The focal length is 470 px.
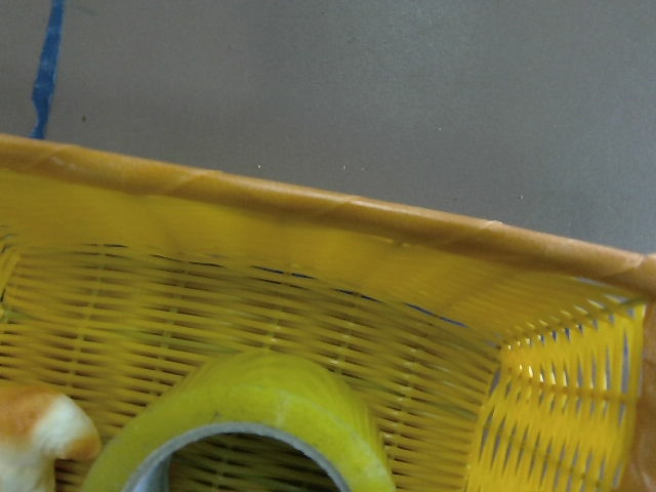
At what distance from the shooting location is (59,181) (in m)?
0.151

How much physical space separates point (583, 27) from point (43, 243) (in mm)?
255

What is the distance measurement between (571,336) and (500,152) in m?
0.086

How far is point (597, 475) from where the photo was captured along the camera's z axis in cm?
15.5

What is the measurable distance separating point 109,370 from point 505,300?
16.3 centimetres

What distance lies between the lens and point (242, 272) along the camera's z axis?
20.0 cm

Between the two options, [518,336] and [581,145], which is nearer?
[518,336]

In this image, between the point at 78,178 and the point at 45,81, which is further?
the point at 45,81

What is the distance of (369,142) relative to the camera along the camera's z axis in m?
0.214

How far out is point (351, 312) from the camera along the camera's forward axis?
20.0 centimetres

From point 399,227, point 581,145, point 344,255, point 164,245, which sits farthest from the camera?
point 581,145

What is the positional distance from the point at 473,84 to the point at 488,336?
112 mm

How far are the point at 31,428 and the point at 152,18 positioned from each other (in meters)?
0.178

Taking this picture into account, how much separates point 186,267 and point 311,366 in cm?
6.8

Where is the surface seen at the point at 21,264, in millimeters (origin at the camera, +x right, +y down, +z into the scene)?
(-132, 9, 203)

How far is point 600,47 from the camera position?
0.698 ft

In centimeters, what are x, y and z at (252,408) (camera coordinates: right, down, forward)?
(-2.4, 5.2, 14.9)

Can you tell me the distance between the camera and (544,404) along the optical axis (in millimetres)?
178

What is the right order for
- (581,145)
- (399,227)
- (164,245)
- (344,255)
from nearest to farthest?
1. (399,227)
2. (344,255)
3. (164,245)
4. (581,145)

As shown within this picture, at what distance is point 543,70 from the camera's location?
0.699 ft

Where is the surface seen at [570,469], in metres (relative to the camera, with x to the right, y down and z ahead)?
(0.083, 0.078, 0.163)

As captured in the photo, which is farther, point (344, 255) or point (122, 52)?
point (122, 52)

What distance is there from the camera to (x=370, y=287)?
0.639 feet
